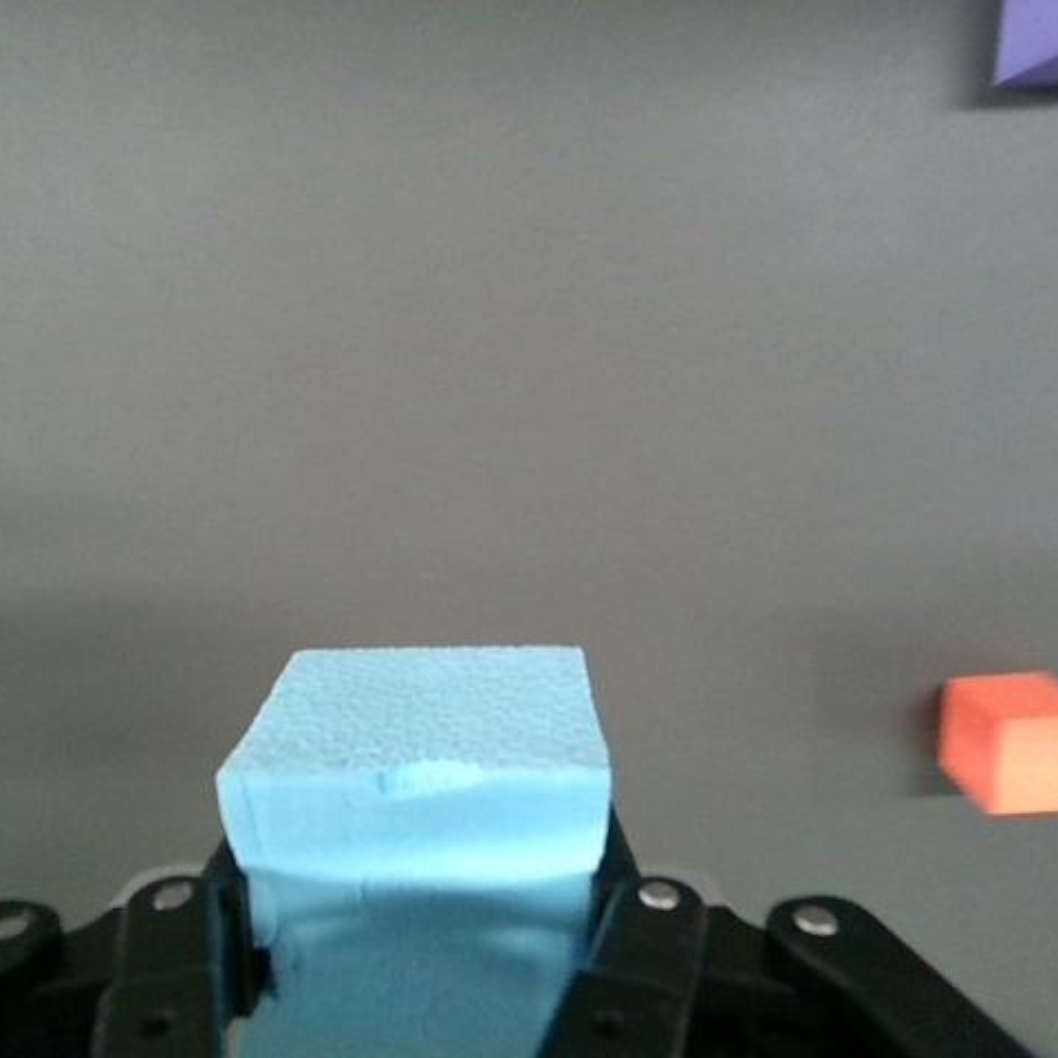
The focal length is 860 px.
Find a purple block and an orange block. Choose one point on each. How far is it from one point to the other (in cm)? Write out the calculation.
Purple block: pixel (1054, 42), depth ≈ 42.0 cm
Orange block: pixel (1021, 732), depth ≈ 49.6 cm
Difference in the image plane ≈ 36.2 cm
Depth difference = 49.6 - 42.0 = 7.6 cm
Total distance = sqrt(difference in the image plane^2 + depth difference^2) = sqrt(36.2^2 + 7.6^2) = 37.0 cm
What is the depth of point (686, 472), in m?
0.521
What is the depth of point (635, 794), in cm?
57.1
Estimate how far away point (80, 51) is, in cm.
47.0
